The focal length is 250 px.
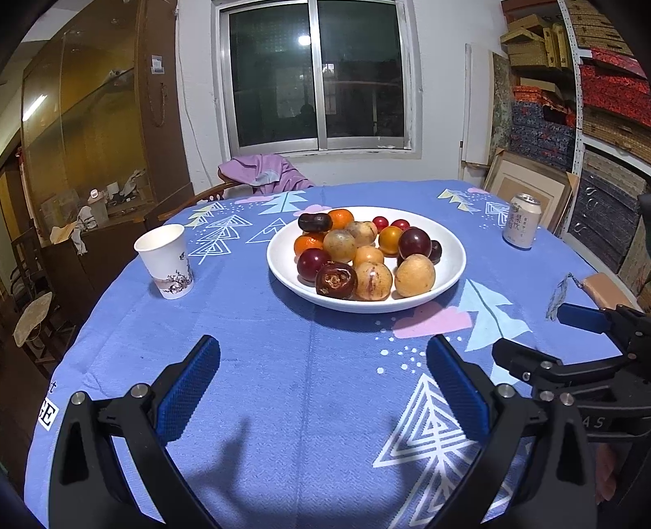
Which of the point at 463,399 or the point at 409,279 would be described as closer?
the point at 463,399

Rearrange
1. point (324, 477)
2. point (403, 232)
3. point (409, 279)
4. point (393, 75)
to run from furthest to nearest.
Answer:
point (393, 75) → point (403, 232) → point (409, 279) → point (324, 477)

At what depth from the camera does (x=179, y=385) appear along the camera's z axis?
2.68 inches

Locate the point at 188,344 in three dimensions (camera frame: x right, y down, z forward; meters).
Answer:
(-0.145, 0.085, 0.230)

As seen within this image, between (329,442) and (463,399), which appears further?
(329,442)

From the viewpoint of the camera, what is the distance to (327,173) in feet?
4.584

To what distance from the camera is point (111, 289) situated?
30.2 cm

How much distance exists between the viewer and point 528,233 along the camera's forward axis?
33.7 cm

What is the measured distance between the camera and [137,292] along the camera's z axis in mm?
302

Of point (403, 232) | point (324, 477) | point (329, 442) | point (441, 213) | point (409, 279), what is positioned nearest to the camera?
point (324, 477)

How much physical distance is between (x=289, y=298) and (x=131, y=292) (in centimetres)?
25.4

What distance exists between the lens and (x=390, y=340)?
231 millimetres

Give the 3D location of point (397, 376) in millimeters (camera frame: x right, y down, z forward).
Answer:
(62, 96, 195)

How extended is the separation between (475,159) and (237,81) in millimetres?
1583

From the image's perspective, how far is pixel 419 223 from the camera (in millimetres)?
387

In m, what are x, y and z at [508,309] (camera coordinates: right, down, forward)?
(0.222, 0.054, 0.244)

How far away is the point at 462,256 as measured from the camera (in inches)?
10.95

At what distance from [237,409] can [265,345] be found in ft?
0.242

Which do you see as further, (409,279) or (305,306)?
(305,306)

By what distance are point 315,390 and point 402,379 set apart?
0.244ft

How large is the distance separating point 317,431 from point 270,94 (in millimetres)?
1615

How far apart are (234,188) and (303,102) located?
0.663 meters

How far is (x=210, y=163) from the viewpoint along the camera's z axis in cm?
129.2
